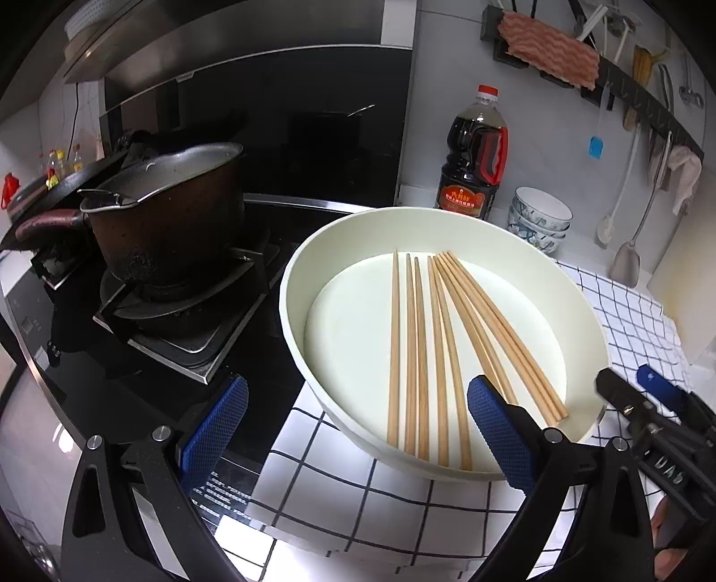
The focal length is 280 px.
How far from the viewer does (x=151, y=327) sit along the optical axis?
0.748 feet

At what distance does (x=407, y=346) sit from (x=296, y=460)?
0.128 meters

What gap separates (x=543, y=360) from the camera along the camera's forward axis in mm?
224

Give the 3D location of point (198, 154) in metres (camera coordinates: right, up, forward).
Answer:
(-0.210, 0.191, 0.279)

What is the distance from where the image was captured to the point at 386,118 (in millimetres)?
356

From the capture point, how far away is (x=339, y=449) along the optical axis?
0.555ft

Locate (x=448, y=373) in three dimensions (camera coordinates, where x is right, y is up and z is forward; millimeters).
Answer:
(73, -60, 210)

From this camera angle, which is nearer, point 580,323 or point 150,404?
point 150,404

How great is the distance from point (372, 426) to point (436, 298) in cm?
14.9

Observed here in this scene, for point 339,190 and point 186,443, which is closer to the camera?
point 186,443

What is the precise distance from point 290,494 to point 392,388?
0.107m

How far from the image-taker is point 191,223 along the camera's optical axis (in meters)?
0.198

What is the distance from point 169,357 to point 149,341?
3.9cm

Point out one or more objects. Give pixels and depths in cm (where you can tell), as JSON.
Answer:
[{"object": "wooden chopsticks", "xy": [441, 354], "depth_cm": 22.2}, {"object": "round white basin", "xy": [296, 287]}, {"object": "dark pot", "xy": [170, 215], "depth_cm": 17.8}]

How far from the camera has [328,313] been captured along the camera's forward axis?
249 mm

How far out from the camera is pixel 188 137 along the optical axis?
17.09 inches

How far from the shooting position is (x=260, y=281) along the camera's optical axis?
0.276 meters

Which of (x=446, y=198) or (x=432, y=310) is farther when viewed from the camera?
(x=446, y=198)
